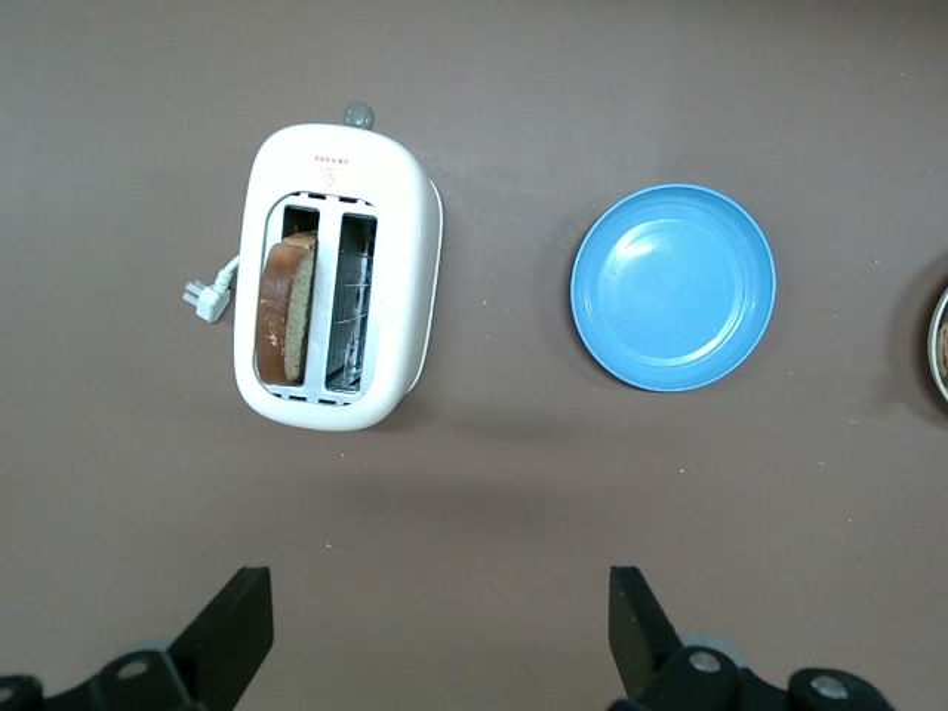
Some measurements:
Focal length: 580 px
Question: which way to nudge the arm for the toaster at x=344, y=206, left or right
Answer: left

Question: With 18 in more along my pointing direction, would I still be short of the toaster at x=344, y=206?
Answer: no

